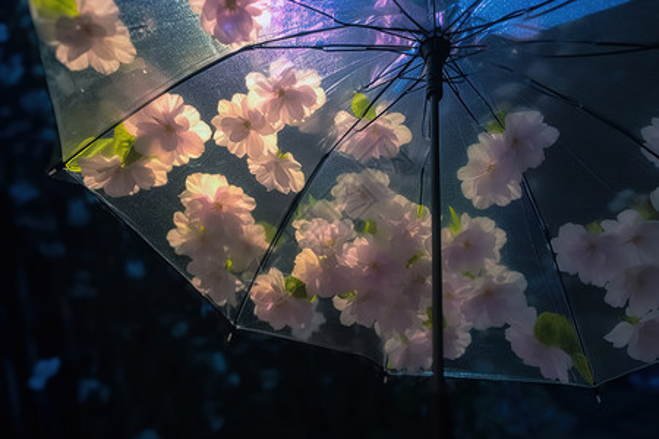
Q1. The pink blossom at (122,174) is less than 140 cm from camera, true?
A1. Yep.

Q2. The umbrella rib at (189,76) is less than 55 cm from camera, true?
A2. Nope.

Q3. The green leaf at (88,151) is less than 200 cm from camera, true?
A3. Yep.

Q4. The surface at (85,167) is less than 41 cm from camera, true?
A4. Nope.

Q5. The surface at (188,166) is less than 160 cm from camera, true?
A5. Yep.

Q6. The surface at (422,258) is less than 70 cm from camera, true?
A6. Nope.

